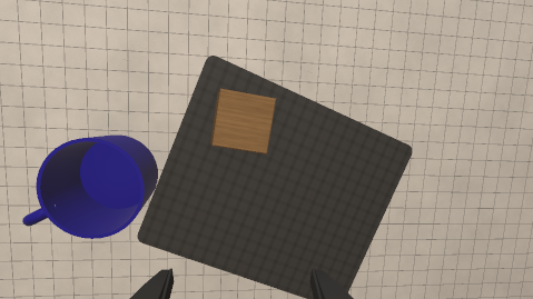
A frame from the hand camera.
If you want to line up with the mug, is it a left or a right move? Left.
Please give the horizontal and the vertical move that line up the jaws with the surface at column 57, row 46. 7.3 inches left / 2.5 inches up.
Report fingertip-to-cube range. ~8.0 inches.
Measure the sideways offset of the surface at column 460, row 221 from the jaws. 10.9 inches right.
Forward gap along the gripper's axis between gripper tips and the mug? ~8.3 inches.
After a 5 inches push forward along its pointing axis, is the end effector still shy of the surface at column 460, row 221? Yes.
